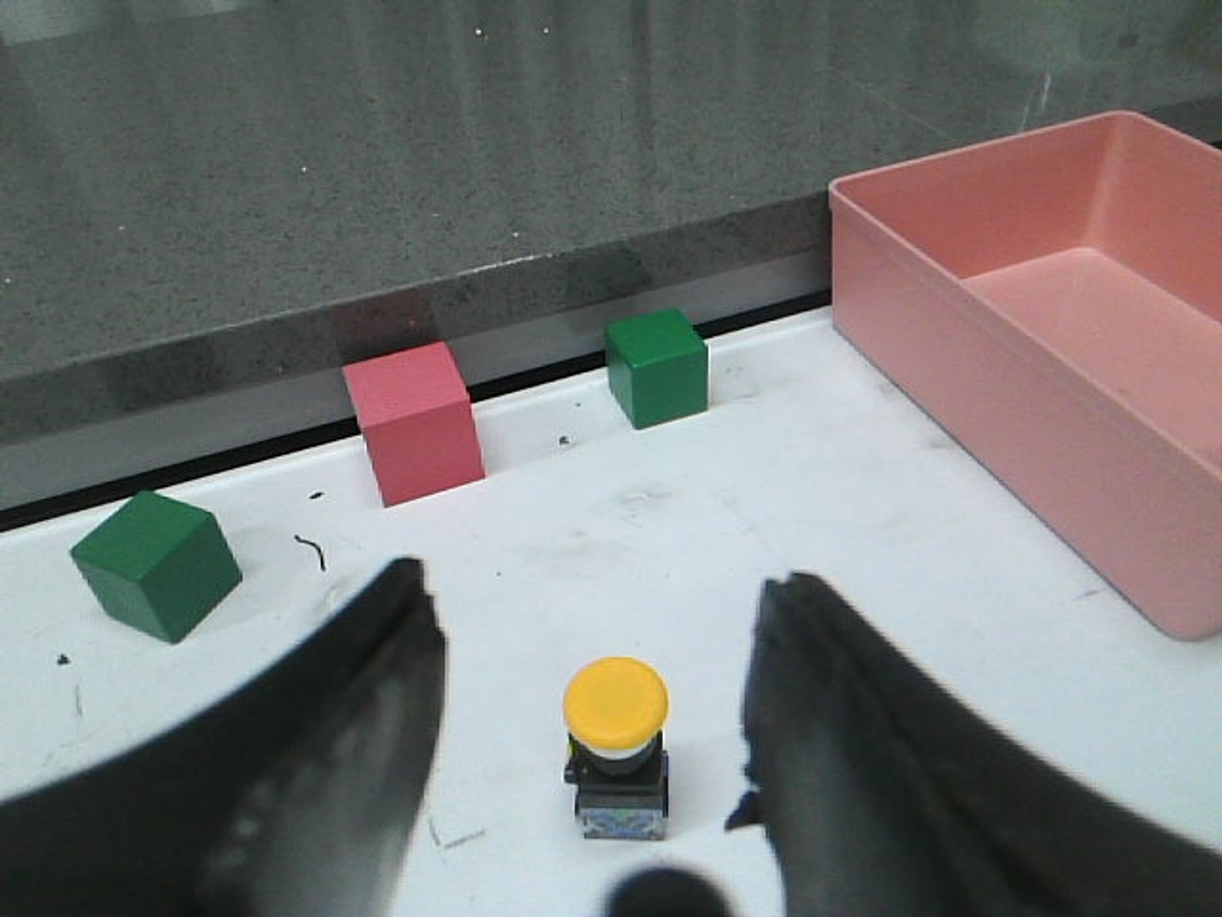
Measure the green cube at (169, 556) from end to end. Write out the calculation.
True size: about 7.0 cm
Opposite edges: (106, 610), (215, 518)
Size in pixels = sqrt((215 - 106)^2 + (610 - 518)^2) = 143 px
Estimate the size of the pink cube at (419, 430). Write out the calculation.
True size: about 8.0 cm
Opposite edges: (397, 355), (437, 490)
Size in pixels = sqrt((437 - 397)^2 + (490 - 355)^2) = 141 px
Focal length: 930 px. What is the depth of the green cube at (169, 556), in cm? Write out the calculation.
Distance from the camera = focal length * true size / size in pixels = 930 * 7.0 / 143 = 45.5 cm
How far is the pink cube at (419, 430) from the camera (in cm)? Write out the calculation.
Distance from the camera = focal length * true size / size in pixels = 930 * 8.0 / 141 = 52.8 cm
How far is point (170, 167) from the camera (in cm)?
67.4
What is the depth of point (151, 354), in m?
0.500
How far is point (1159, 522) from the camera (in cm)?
40.6
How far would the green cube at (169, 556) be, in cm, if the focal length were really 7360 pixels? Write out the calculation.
Distance from the camera = focal length * true size / size in pixels = 7360 * 7.0 / 143 = 360.3 cm
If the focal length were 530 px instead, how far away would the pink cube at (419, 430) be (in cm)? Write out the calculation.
Distance from the camera = focal length * true size / size in pixels = 530 * 8.0 / 141 = 30.1 cm
